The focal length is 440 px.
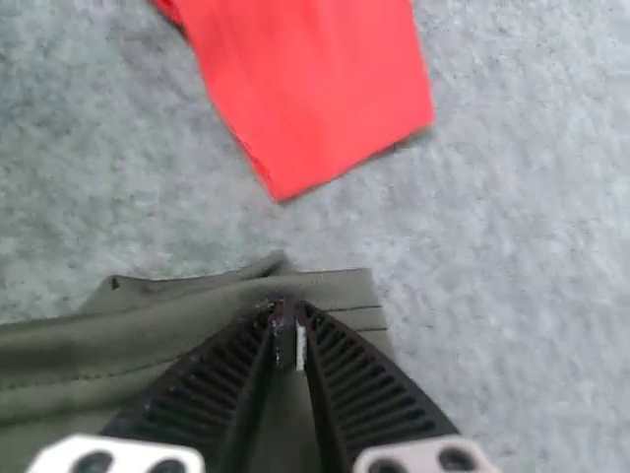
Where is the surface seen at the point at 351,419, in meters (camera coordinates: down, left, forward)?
(0.035, -0.005, 0.086)

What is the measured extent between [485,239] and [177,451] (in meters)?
0.146

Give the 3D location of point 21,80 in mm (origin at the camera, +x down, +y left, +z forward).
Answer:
(-46, 89, 130)

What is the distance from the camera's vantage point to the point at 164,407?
0.085 m

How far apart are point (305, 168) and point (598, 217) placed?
0.487ft

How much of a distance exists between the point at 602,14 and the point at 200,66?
0.230 meters

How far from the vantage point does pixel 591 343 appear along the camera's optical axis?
0.192m

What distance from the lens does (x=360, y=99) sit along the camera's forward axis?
161 millimetres

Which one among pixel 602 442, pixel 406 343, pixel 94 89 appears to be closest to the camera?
pixel 94 89

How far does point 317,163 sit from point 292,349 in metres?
0.065

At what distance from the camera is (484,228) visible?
0.183m

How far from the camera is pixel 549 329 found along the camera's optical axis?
0.185 meters

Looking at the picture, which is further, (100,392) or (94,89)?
(94,89)

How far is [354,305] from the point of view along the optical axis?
0.148 meters

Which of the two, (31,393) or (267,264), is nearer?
(31,393)

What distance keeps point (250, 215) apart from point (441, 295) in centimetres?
7.8

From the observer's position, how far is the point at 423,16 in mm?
195

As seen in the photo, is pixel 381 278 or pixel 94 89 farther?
pixel 381 278

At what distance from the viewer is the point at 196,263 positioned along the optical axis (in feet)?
0.451

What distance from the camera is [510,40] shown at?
21.2cm

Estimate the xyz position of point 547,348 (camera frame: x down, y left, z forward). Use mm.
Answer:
(46, -91, 183)

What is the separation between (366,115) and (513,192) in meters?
0.077

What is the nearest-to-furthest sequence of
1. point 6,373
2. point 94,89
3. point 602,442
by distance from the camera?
point 6,373 < point 94,89 < point 602,442
